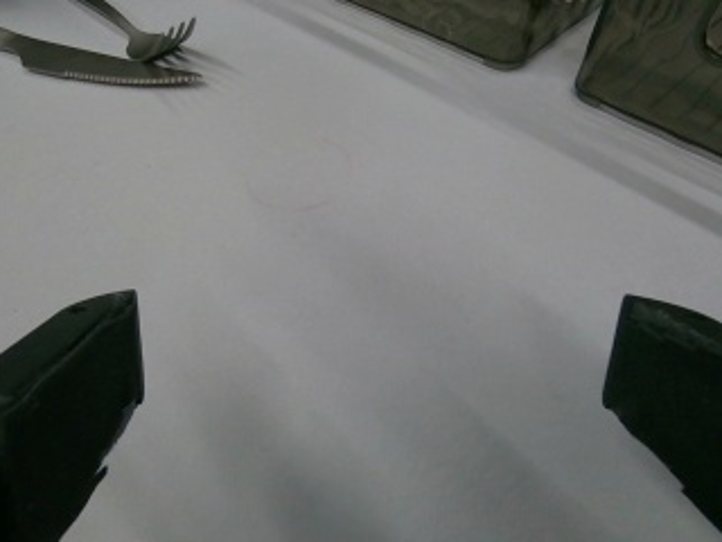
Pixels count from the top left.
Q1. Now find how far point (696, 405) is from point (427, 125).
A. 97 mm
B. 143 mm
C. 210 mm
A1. B.

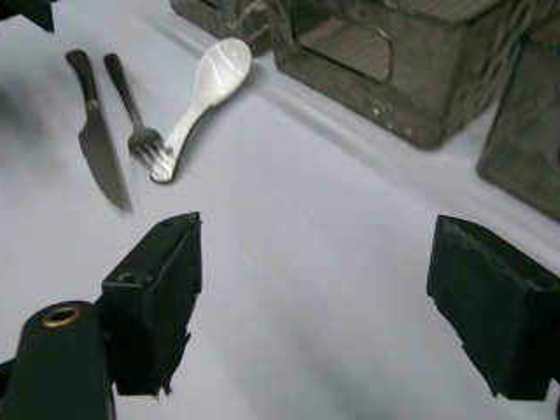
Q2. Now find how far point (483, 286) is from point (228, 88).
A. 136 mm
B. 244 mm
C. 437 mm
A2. B.

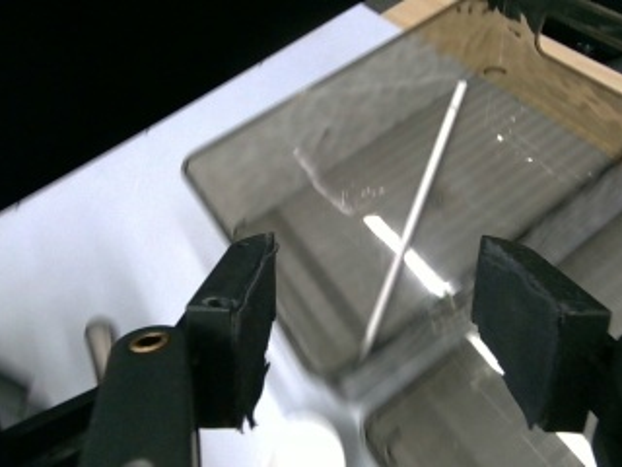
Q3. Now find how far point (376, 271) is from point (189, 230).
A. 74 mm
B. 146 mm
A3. B.

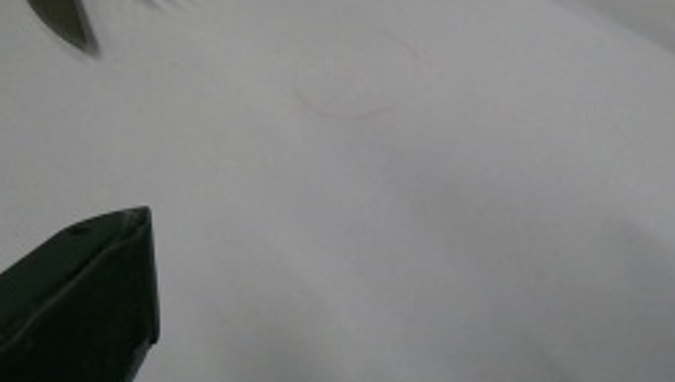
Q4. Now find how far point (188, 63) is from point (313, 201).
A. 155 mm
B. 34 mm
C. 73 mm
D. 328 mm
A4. C.

